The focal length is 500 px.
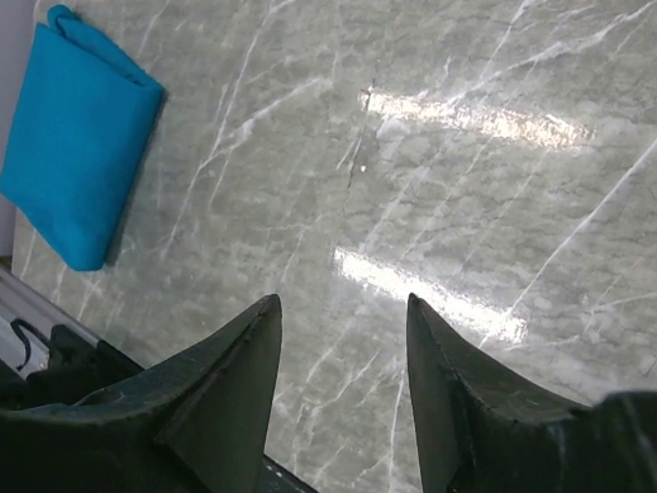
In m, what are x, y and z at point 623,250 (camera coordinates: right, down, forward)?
(0.160, 0.002, 0.259)

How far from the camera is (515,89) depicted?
28.9 centimetres

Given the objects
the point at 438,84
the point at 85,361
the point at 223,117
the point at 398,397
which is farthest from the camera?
the point at 85,361

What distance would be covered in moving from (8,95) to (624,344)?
756mm

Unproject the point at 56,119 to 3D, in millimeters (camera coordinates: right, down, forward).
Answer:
(-288, -134, 542)

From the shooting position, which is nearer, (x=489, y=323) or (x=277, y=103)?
(x=489, y=323)

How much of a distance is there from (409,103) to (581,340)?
0.183m

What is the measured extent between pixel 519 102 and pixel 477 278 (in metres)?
0.110

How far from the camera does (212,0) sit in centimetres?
43.8

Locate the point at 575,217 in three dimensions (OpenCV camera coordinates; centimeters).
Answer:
(14.0, -1.7, 27.3)

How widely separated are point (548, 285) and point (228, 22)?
1.099 feet

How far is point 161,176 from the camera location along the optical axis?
0.490 metres

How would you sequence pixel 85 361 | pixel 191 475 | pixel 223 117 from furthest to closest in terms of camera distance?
pixel 85 361
pixel 223 117
pixel 191 475

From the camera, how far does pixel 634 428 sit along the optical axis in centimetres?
3.1

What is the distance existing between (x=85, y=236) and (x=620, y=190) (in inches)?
19.01

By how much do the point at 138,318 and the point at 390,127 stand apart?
13.39 inches

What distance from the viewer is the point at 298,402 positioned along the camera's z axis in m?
0.403

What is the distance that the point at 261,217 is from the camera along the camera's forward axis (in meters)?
0.416

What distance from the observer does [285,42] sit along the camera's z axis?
391 millimetres

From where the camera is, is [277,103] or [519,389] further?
[277,103]

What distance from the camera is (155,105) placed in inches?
18.82

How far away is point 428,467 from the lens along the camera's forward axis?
3.87 inches
